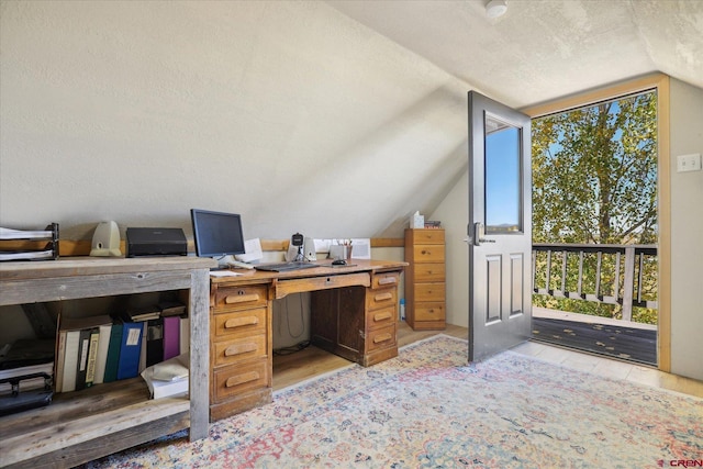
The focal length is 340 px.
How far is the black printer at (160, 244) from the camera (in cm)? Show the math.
Opposite edges: (126, 242), (187, 242)
Actual size ~ 33.6 cm
Apparent size = 187 - 126 = 61 px
Depth = focal length * actual size / apparent size = 340 * 33.6 / 61 = 187.3 cm
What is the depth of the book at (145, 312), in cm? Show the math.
Opposite edges: (127, 316), (161, 311)
Actual size ~ 18.3 cm
Apparent size = sqrt((161 - 127)**2 + (316 - 311)**2) = 34 px
Depth = focal length * actual size / apparent size = 340 * 18.3 / 34 = 183.0 cm
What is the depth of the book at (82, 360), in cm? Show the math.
Opposite edges: (85, 329), (80, 390)
Actual size ~ 28.5 cm
Apparent size = sqrt((85 - 80)**2 + (390 - 329)**2) = 61 px
Depth = focal length * actual size / apparent size = 340 * 28.5 / 61 = 158.9 cm
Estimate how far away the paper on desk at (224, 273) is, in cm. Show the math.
Opposite edges: (210, 275), (243, 273)
Actual size ~ 18.3 cm
Apparent size = sqrt((243 - 210)**2 + (275 - 273)**2) = 33 px
Depth = focal length * actual size / apparent size = 340 * 18.3 / 33 = 188.5 cm
